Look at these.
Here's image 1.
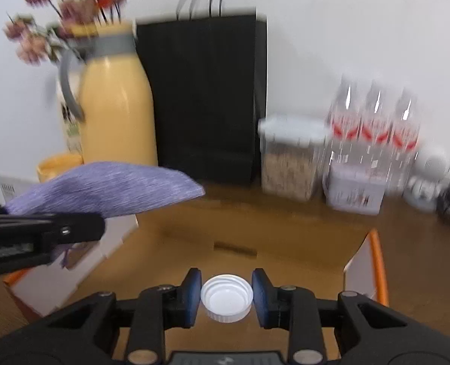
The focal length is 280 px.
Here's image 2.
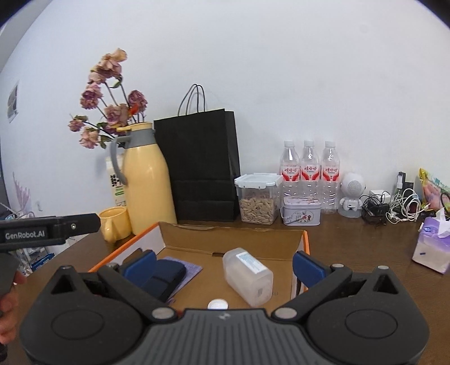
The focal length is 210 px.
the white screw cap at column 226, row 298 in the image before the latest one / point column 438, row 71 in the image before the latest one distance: 0.599 m
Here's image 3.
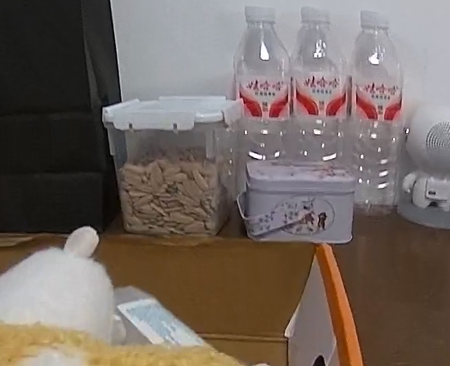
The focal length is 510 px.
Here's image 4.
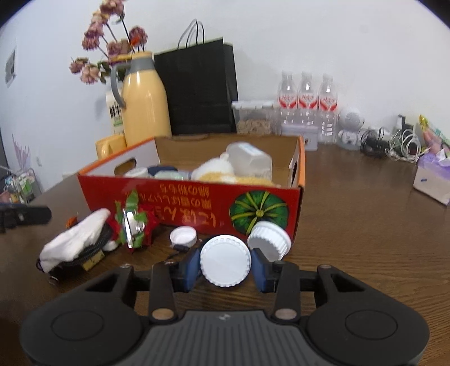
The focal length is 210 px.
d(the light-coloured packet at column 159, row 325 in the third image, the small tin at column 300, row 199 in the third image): 0.297 m
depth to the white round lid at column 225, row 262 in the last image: 0.128 m
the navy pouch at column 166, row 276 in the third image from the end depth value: 0.331 m
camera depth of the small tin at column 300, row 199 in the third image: 0.474 m
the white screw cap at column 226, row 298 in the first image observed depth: 0.107 m
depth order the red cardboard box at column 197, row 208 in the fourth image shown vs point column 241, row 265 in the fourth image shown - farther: The red cardboard box at column 197, row 208 in the fourth image shown
